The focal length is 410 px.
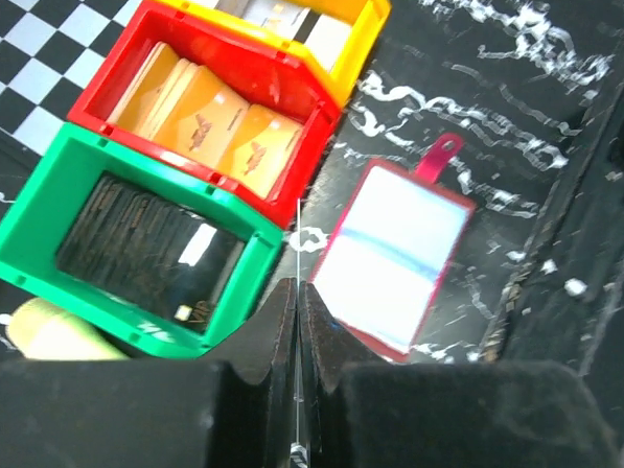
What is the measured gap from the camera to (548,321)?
1.192 feet

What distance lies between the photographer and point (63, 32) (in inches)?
14.93

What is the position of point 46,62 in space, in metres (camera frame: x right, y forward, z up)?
(-0.246, 0.372, 0.159)

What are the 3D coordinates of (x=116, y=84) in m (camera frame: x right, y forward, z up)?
(-0.156, 0.323, 0.120)

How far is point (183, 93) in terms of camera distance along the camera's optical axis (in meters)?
0.353

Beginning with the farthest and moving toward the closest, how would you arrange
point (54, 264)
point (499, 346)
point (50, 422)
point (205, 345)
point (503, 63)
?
point (503, 63) > point (499, 346) > point (54, 264) > point (205, 345) > point (50, 422)

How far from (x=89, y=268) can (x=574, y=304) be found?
0.422 metres

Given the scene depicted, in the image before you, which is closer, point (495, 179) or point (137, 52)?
point (137, 52)

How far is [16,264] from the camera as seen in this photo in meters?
0.283

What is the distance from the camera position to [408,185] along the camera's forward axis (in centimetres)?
37.3

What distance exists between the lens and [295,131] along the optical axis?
1.255 feet

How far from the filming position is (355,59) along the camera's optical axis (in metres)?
0.367

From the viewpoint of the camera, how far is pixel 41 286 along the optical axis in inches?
10.65

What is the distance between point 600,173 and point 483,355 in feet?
0.700

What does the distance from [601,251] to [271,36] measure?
0.349 metres

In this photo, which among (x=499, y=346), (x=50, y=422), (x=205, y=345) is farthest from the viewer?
(x=499, y=346)

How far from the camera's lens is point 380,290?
352mm

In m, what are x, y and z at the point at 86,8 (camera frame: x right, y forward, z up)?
(-0.216, 0.386, 0.216)

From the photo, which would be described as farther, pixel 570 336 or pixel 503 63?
pixel 503 63

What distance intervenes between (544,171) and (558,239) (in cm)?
6.6

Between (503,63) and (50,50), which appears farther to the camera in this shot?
(503,63)

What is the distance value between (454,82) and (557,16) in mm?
141

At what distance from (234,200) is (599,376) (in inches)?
13.43
